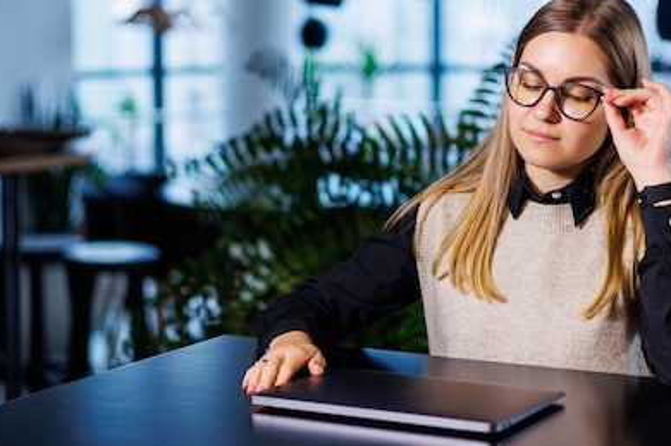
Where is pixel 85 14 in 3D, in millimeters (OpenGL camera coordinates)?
(-1868, 1554, -11236)

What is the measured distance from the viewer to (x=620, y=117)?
208 centimetres

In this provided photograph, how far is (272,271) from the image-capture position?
12.0 ft

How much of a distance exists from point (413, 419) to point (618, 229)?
673 millimetres

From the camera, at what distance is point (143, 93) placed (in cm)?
1161

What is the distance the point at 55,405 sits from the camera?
5.97ft

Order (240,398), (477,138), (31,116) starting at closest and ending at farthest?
(240,398), (477,138), (31,116)

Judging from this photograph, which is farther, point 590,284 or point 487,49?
point 487,49

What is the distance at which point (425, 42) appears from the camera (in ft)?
38.0

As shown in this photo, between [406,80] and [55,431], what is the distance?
1015cm

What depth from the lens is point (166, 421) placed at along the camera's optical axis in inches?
68.2

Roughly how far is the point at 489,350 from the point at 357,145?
5.01 ft

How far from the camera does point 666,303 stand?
2030 millimetres

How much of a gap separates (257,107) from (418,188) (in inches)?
329

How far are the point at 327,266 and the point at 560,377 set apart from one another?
1723 millimetres

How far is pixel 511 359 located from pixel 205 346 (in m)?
0.45

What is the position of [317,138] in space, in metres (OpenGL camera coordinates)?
(-0.05, 0.21, -3.80)

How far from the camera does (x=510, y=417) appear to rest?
1.65 meters

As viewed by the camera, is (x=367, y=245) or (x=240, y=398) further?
(x=367, y=245)

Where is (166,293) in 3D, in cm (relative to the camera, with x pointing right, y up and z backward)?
(-43, -18, -380)

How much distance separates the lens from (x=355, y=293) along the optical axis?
2.34 m

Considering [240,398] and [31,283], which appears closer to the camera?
[240,398]

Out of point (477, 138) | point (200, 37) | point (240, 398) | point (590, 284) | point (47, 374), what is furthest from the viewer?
point (200, 37)
